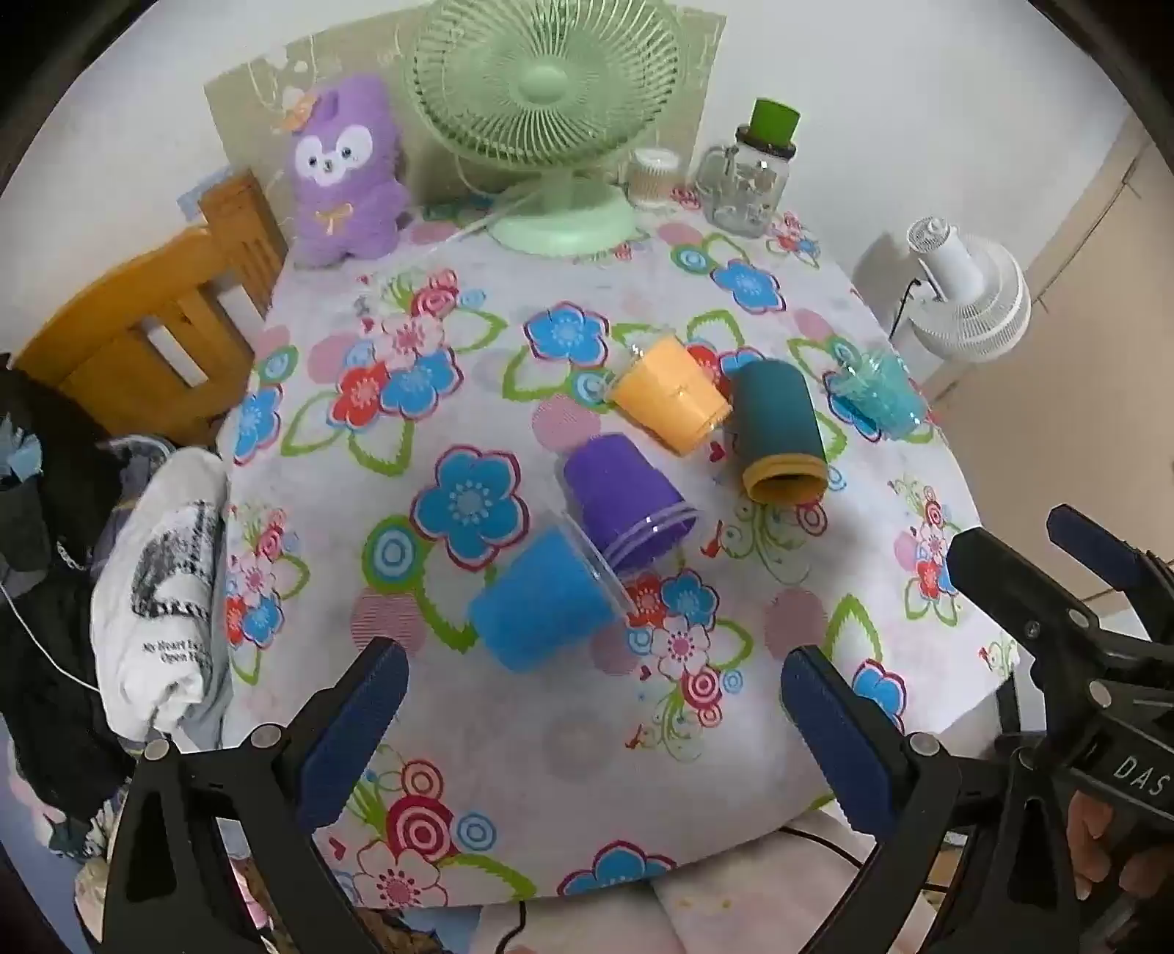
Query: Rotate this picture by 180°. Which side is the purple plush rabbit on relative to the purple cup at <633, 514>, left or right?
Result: right
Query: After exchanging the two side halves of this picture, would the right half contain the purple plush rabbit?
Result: yes
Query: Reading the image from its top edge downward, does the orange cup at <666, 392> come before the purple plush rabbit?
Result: no
